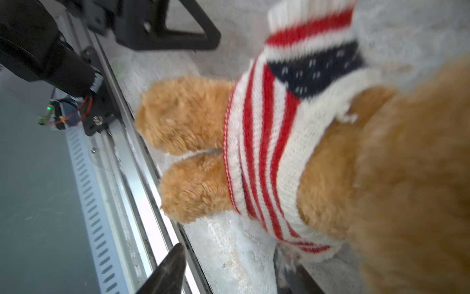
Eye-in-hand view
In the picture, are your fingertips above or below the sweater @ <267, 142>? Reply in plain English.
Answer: In the picture, the fingertips are below the sweater @ <267, 142>.
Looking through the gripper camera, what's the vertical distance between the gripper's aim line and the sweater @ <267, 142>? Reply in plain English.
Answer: Offset is 0.053 meters up.
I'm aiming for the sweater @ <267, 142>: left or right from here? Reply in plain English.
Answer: Right!
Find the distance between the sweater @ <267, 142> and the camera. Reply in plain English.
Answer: I'd estimate 0.091 meters.
